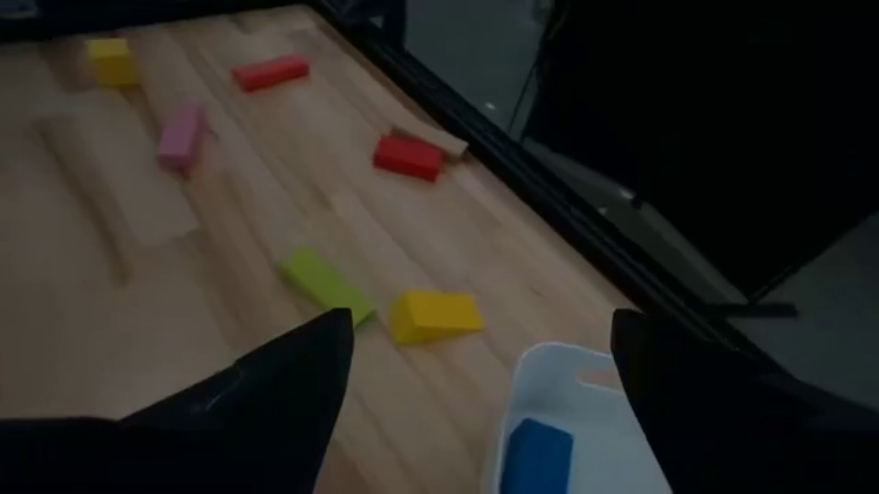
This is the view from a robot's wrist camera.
State whether the gripper appears to the left or right of the green bar in the photo. right
How do I get the white tray at pixel (577,412) to the location of the yellow block at pixel (436,313)? Answer in camera directions: left/right, up/down, forward/back. [millimeters] Use signs: + is right and up and forward. [-90, 60, 25]
The red block at pixel (408,154) is the destination. Which way should the white tray at pixel (577,412) be pushed: left or right? left
